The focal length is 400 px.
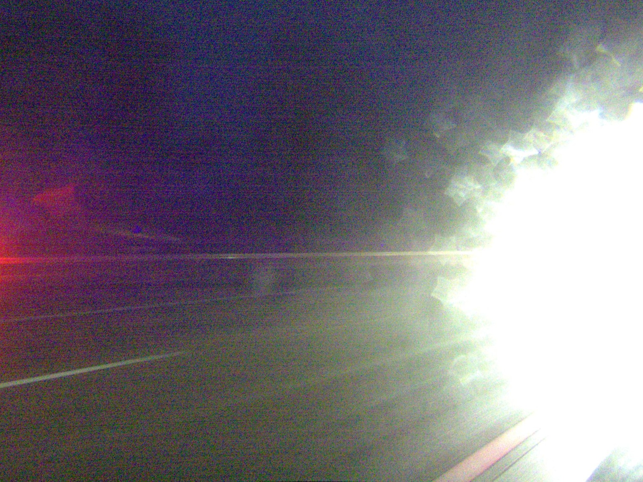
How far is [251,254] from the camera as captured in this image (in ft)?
93.1

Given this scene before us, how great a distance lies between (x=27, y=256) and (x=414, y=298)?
69.7 ft

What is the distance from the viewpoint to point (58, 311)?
24.5 feet

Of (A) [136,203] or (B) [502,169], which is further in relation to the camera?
(B) [502,169]

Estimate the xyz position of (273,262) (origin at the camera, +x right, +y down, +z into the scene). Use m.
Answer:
(-3.52, 1.55, 29.12)

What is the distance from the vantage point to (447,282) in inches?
531

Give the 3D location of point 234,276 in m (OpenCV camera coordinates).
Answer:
(-3.27, 1.29, 15.01)

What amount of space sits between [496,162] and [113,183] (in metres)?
61.7

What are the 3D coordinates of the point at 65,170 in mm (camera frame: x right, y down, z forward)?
(-21561, -5766, 33224)

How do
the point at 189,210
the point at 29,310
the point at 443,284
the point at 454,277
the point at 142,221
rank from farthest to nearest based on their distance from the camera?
1. the point at 189,210
2. the point at 142,221
3. the point at 454,277
4. the point at 443,284
5. the point at 29,310

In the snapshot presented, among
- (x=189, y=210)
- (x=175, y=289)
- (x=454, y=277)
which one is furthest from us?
(x=189, y=210)

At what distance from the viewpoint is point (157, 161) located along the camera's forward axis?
42294 mm

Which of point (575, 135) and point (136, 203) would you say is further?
point (575, 135)

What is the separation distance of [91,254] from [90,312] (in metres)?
17.6

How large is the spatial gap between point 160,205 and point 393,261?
84.2ft

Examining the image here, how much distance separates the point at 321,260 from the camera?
31391 millimetres

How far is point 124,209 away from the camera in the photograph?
35.9 meters

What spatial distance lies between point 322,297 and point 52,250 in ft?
62.2

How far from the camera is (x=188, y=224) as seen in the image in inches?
2221

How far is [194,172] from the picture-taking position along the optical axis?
5775 centimetres

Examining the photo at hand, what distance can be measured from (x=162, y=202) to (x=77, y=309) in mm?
37199

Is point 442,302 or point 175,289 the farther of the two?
point 175,289

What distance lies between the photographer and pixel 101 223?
33.3m
